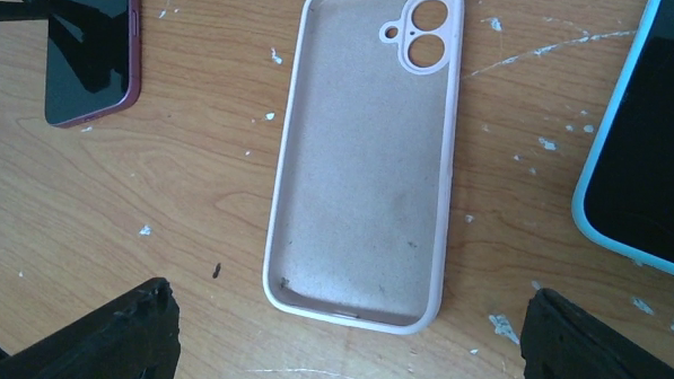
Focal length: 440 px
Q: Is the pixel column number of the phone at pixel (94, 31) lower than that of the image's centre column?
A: yes
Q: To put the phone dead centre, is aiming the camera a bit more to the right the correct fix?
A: no
